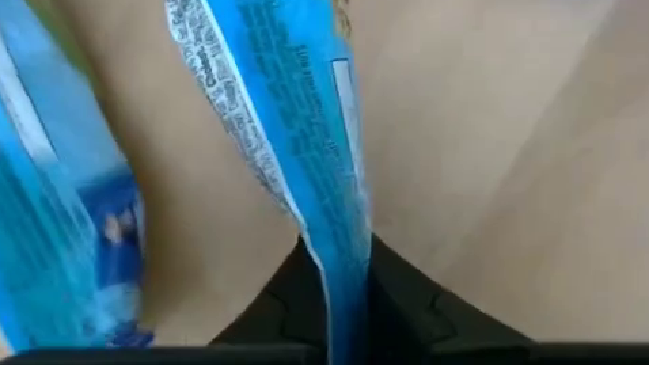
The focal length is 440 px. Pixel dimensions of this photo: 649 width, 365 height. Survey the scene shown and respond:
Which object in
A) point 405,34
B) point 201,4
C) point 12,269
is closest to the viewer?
point 201,4

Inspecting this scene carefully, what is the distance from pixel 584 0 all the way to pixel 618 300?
0.089 metres

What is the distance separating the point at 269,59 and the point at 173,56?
63 mm

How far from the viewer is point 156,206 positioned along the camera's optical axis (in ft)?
0.430

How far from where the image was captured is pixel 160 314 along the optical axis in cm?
13.3

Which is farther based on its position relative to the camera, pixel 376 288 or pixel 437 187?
pixel 437 187

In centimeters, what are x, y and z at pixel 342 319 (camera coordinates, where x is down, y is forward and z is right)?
(2.5, 8.2, 0.3)

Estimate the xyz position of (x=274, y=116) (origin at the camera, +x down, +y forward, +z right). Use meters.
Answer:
(-0.012, 0.079, -0.009)

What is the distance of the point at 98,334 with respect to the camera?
0.107 m

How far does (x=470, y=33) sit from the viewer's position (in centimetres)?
13.0

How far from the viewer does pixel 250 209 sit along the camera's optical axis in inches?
5.19

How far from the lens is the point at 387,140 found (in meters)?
0.131

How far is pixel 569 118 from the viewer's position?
132 millimetres

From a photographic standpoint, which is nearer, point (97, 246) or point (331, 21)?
point (331, 21)

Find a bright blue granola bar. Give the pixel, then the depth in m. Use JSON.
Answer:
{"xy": [277, 73], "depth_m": 0.079}

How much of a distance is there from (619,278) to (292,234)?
9.8 cm

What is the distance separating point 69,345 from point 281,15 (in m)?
0.095

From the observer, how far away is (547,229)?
134 millimetres
